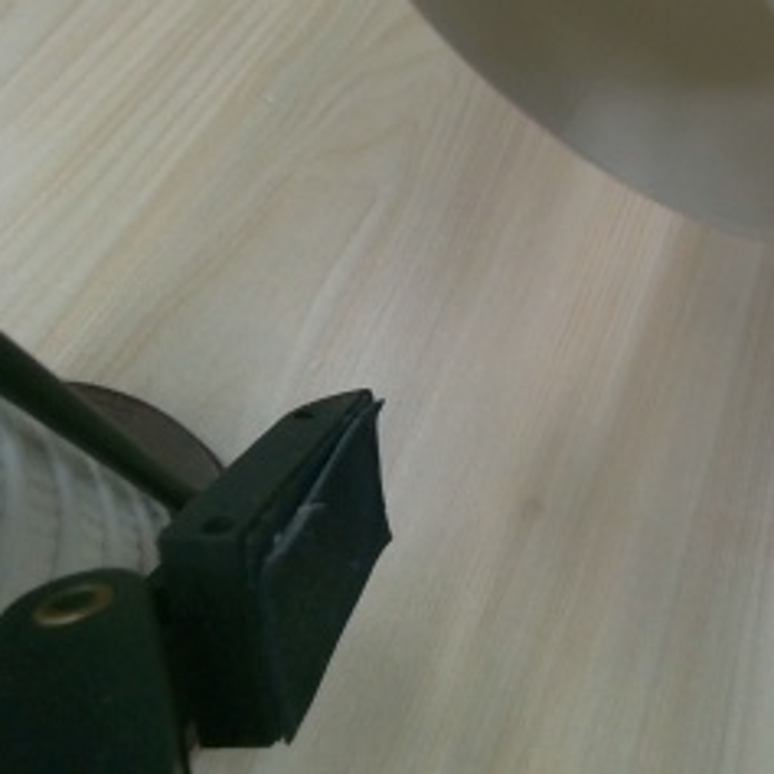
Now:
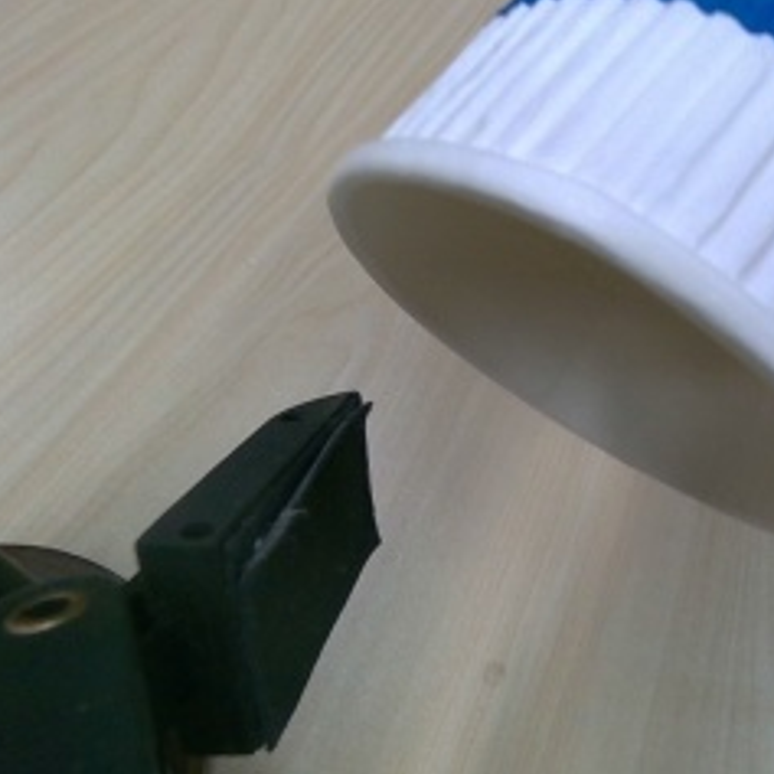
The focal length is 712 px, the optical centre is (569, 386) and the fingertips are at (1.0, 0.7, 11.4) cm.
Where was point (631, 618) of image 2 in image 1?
[669, 459]
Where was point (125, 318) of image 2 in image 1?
[143, 158]
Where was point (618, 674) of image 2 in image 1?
[656, 511]
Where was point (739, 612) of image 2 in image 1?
out of view
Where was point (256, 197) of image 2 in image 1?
[268, 27]
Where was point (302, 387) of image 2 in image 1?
[328, 227]
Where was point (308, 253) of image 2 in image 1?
[327, 88]
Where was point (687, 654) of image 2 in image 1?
[724, 496]
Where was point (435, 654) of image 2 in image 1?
[475, 490]
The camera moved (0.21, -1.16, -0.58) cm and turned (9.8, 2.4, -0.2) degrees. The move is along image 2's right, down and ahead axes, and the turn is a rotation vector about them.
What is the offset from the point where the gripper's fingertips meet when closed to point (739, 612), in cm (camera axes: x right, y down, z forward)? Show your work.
Match in image 1: out of view, so can't triangulate
Estimated depth ~ 21.0 cm
Right of the camera = (x - centre x) * depth / focal length = (739 - 569) * 21.0 / 712 = 5.0 cm
Down from the camera = (y - centre y) * depth / focal length = (612 - 386) * 21.0 / 712 = 6.7 cm
Offset = (right, down, depth) - fingertips = (5.0, 6.7, 21.0) - (1.0, 0.7, 11.4) = (4.0, 6.0, 9.6) cm
Between the fingers? no
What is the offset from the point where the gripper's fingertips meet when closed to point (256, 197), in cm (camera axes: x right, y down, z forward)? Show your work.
Match in image 1: (268, 27)
Lens distortion: small, but the shift is too small to rely on once the turn is undone
Estimated depth ~ 26.6 cm
Right of the camera = (x - centre x) * depth / focal length = (256 - 569) * 26.6 / 712 = -11.7 cm
Down from the camera = (y - centre y) * depth / focal length = (197 - 386) * 26.6 / 712 = -7.1 cm
Offset = (right, down, depth) - fingertips = (-11.7, -7.1, 26.6) - (1.0, 0.7, 11.4) = (-12.7, -7.8, 15.2) cm
Between the fingers? no
